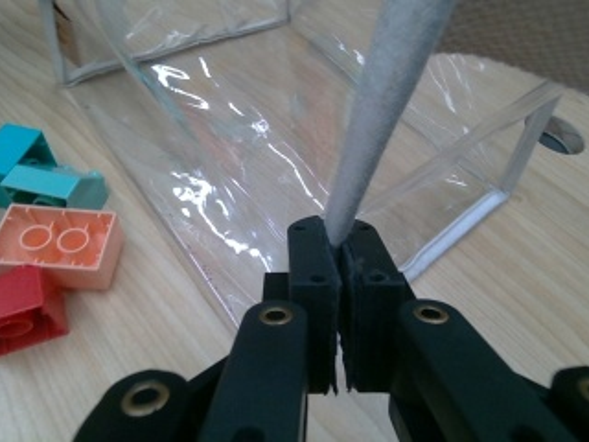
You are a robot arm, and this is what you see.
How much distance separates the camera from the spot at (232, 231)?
Approx. 22.2 centimeters
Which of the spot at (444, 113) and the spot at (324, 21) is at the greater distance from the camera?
The spot at (324, 21)
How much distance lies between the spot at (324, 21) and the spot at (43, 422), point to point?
Approx. 36.7 centimeters
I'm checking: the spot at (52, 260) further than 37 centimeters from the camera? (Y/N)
N
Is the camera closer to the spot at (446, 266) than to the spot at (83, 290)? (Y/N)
N
